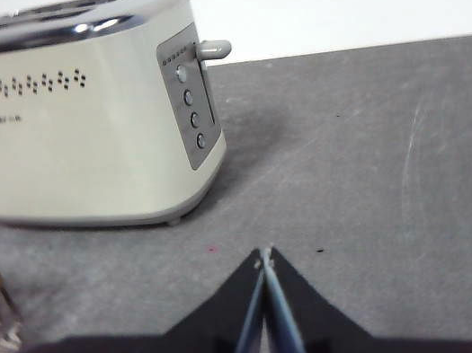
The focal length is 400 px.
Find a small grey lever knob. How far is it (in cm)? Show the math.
Location: (214, 48)
Edge pixels: (196, 51), (231, 49)
Apparent size = √((231 - 196)² + (51 - 49)²) = 35 px
Actual size ≈ 3.1 cm
Depth = focal length × actual size / apparent size = 400 × 3.1 / 35 = 35.4 cm
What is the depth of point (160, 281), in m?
0.315
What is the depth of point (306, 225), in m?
0.340
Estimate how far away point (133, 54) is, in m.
0.291
